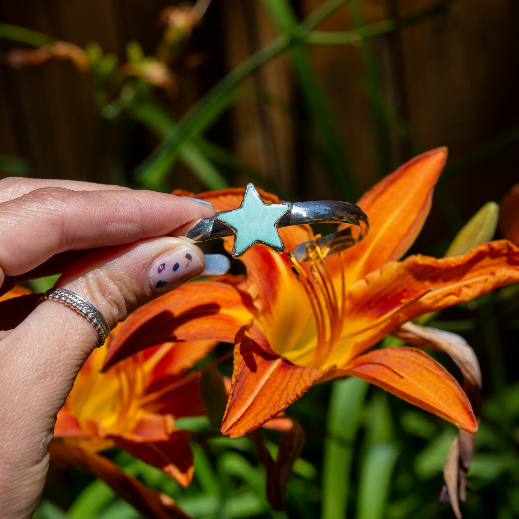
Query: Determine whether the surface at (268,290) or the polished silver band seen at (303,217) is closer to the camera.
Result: Of the surface at (268,290) and the polished silver band seen at (303,217), the one in front from the camera's view is the polished silver band seen at (303,217).
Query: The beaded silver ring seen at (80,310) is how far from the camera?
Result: The beaded silver ring seen at (80,310) lies at roughly 19.4 centimetres from the camera.
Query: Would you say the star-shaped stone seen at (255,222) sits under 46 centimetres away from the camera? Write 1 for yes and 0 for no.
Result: 1
